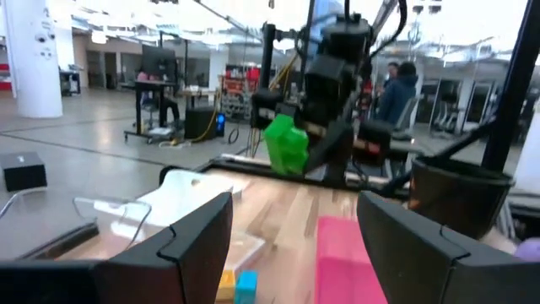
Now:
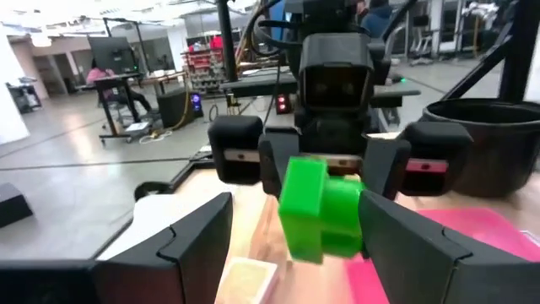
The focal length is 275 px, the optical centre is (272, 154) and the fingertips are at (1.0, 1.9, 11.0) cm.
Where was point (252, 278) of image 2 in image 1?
[243, 244]
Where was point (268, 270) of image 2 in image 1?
[257, 243]
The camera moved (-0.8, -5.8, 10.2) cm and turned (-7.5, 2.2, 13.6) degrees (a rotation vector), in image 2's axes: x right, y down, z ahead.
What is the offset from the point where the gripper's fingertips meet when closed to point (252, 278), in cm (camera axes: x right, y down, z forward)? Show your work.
Match in image 1: (243, 244)
Lens distortion: small
Without the rotation = (243, 244) rotated by (7.5, -2.2, -13.6) degrees = (251, 211)
Parallax in y = 211 - 278 = -67 px
Pixels from centre = 211 - 154 = 57 px
Depth = (focal length × move down - pixels from centre × move ahead) / parallax = (275 × (-5.8) - 57 × 10.2) / (-67) = (-1595 - 581.4) / (-67) = -2176.4 / (-67) = 32.5 cm
Right of the camera = (x - centre x) × depth / focal length = (252 - 272) × 32.5 / 275 = -2.4 cm
Down from the camera = (y - centre y) × depth / focal length = (278 - 154) × 32.5 / 275 = 14.7 cm
From the fingertips = (right, down, depth) - fingertips = (-2.4, 14.7, 32.5) - (1.0, 1.9, 11.0) = (-3.4, 12.8, 21.5) cm
Would the fingertips close on that exact spot? no
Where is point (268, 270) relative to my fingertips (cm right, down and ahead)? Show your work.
Match in image 1: (257, 243)
Lens distortion: small
Without the rotation = (257, 243) rotated by (7.5, -2.2, -13.6) degrees = (264, 207)
Parallax in y = 207 - 270 = -63 px
Pixels from centre = 207 - 154 = 53 px
Depth = (focal length × move down - pixels from centre × move ahead) / parallax = (275 × (-5.8) - 53 × 10.2) / (-63) = (-1595 - 540.6) / (-63) = -2135.6 / (-63) = 33.9 cm
Right of the camera ≈ -0.5 cm
Down from the camera ≈ 14.5 cm
From the fingertips = (right, down, depth) - fingertips = (-0.5, 14.5, 33.9) - (1.0, 1.9, 11.0) = (-1.5, 12.6, 22.9) cm
Would the fingertips close on that exact spot? no
